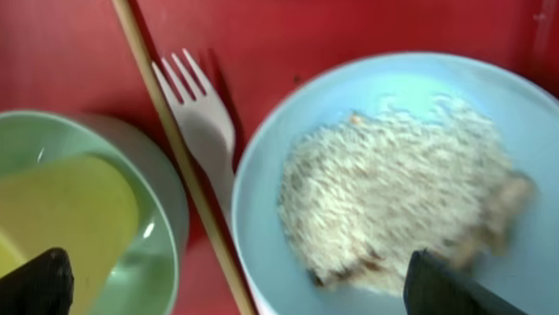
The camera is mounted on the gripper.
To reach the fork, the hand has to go left.
